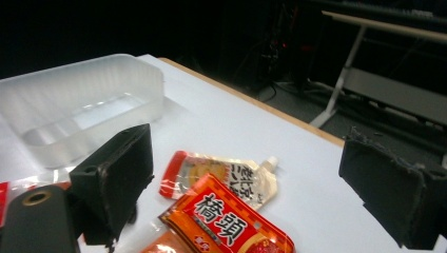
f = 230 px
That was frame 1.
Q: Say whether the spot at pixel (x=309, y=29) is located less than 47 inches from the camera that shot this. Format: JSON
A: {"estimate": false}
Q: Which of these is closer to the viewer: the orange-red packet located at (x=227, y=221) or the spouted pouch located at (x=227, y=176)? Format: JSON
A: {"estimate": "orange-red packet"}
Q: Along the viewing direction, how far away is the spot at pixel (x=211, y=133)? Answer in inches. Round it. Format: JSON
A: {"estimate_in": 17}
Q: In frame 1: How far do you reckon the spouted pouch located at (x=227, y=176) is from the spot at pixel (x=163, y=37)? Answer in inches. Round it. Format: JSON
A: {"estimate_in": 56}
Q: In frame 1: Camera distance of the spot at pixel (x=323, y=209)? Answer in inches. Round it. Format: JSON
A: {"estimate_in": 13}
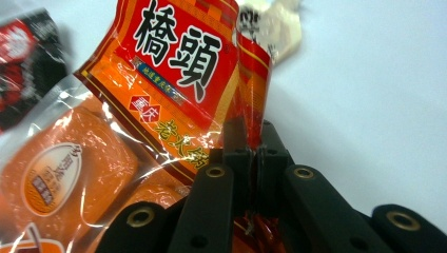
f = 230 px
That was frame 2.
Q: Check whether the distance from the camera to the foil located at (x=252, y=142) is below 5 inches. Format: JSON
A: {"estimate": true}
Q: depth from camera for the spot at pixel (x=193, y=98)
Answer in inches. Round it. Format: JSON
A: {"estimate_in": 5}
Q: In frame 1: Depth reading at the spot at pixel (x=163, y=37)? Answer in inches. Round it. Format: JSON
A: {"estimate_in": 60}
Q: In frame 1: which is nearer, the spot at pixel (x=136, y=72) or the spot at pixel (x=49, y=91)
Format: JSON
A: {"estimate": "spot at pixel (x=49, y=91)"}
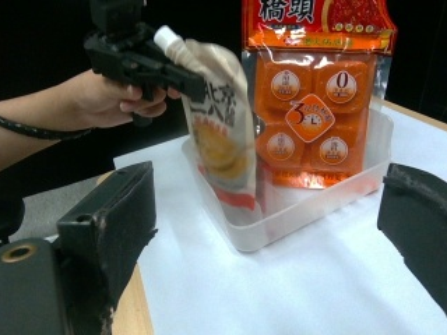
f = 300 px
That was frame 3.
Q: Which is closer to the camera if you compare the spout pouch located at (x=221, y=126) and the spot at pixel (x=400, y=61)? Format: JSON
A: {"estimate": "spout pouch located at (x=221, y=126)"}
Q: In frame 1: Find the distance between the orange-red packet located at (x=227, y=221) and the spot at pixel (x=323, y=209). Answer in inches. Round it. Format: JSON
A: {"estimate_in": 6}
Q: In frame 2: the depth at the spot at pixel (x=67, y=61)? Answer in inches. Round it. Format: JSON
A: {"estimate_in": 8}
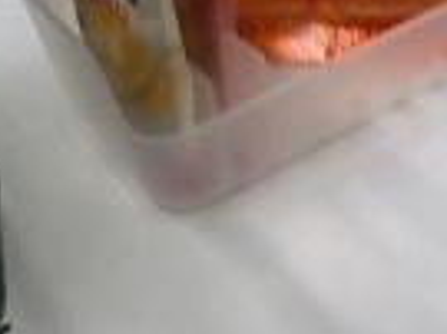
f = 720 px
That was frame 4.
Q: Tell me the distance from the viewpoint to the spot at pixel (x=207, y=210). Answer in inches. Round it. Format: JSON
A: {"estimate_in": 13}
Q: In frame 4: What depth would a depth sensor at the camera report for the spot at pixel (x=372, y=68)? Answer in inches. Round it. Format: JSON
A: {"estimate_in": 13}
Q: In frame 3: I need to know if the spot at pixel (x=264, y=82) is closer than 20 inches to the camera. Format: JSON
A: {"estimate": true}
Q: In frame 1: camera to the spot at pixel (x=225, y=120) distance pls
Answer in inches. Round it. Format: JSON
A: {"estimate_in": 19}
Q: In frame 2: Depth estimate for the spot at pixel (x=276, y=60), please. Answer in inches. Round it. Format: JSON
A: {"estimate_in": 7}
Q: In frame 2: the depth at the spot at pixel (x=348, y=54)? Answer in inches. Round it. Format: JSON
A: {"estimate_in": 8}
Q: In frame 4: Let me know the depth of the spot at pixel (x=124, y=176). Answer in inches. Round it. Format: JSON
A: {"estimate_in": 14}
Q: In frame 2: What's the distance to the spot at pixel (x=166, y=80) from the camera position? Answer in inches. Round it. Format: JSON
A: {"estimate_in": 6}
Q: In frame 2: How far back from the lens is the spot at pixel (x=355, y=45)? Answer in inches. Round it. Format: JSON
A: {"estimate_in": 8}
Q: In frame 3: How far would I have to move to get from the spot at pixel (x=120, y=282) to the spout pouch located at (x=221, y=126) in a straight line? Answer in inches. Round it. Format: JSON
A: {"estimate_in": 8}
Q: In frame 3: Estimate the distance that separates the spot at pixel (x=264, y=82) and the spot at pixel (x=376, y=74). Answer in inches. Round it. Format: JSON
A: {"estimate_in": 5}
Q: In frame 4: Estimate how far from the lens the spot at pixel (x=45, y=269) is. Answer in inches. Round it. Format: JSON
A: {"estimate_in": 12}
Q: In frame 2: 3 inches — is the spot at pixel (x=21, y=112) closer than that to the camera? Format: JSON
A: {"estimate": false}
